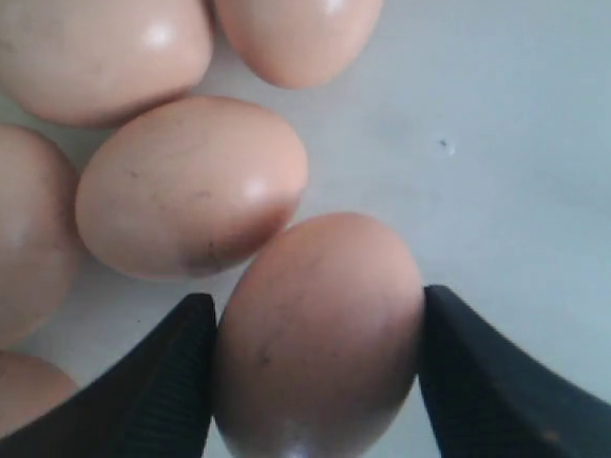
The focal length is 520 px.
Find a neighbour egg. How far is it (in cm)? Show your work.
Position in the image: (198, 180)
Endpoints: (82, 236), (299, 140)
Span in pixels = √((299 − 82)² + (236 − 140)²) = 237 px
Actual span ≈ 5.3 cm
Distance = focal length × actual span ÷ span in pixels = 520 × 5.3 ÷ 237 = 11.6 cm
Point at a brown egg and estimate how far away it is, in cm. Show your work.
Position in the image: (321, 326)
Endpoints: (217, 335), (419, 335)
Span in pixels = 419 − 217 = 202 px
Actual span ≈ 4.0 cm
Distance = focal length × actual span ÷ span in pixels = 520 × 4.0 ÷ 202 = 10.3 cm
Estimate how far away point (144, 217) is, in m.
0.107
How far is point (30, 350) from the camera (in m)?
0.161
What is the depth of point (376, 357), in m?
0.094
